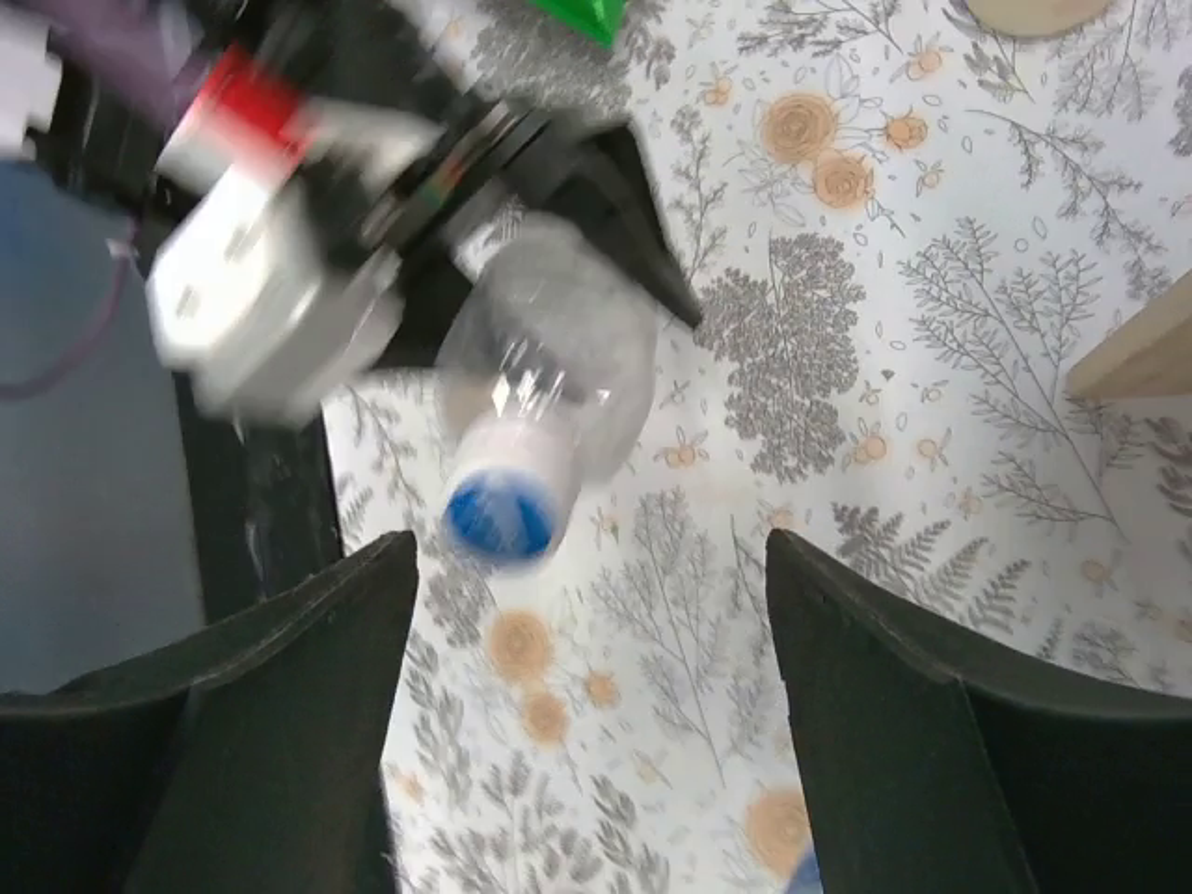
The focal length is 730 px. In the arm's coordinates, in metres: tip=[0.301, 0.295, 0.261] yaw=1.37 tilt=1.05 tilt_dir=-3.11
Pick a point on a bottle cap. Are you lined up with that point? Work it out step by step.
Bottle cap: at (514, 483)
Where the gripper would land, going straight down: (772, 552)
Error right in the image ~ -0.018 m
Error up in the image ~ 0.014 m
Image right, in the arm's axes = (cos(yaw), sin(yaw)) = (cos(1.37), sin(1.37)) = (0.199, 0.980)
Image up, in the arm's axes = (-sin(yaw), cos(yaw)) = (-0.980, 0.199)
Move = error right * image right + error up * image up = -0.018 * (0.199, 0.980) + 0.014 * (-0.980, 0.199) = (-0.017, -0.015) m
Target = tip + move = (0.301, 0.295) + (-0.017, -0.015) = (0.284, 0.280) m
Distance to move = sqrt((-0.017)**2 + (-0.015)**2) = 0.023 m
Lined up (within 0.02 m)? 0.023 >= 0.02, so no
